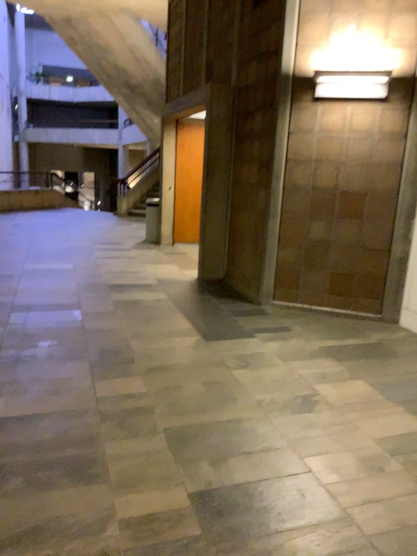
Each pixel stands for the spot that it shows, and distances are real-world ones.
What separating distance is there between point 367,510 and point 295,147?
3270 mm

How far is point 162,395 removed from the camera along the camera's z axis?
2797 millimetres

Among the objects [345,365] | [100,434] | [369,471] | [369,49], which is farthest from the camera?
[369,49]

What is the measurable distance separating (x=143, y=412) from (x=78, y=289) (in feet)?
8.71

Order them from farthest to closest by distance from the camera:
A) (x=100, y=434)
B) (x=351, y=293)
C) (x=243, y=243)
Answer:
(x=243, y=243), (x=351, y=293), (x=100, y=434)

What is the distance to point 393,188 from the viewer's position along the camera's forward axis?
418cm

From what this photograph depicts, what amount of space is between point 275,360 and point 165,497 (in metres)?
1.66

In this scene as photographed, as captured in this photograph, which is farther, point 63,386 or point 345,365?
point 345,365

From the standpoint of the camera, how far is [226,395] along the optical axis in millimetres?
2844

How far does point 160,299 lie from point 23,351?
1.69 metres

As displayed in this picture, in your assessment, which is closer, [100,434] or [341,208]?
[100,434]

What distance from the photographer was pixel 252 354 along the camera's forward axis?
11.5ft

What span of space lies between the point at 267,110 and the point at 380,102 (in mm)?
1065

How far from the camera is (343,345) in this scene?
3797 mm

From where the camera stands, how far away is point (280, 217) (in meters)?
4.52

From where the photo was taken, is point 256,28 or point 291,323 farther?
point 256,28

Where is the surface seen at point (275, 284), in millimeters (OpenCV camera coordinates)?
(690, 128, 4676)

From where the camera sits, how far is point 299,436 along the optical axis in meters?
2.44

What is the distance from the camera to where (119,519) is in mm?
1805

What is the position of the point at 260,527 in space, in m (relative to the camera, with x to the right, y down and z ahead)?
(0.21, 1.00, 1.80)

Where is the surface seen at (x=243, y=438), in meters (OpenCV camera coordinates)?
(0.18, 0.86, 2.39)

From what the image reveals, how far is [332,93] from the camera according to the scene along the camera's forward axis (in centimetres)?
414

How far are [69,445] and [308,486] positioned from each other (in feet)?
3.75
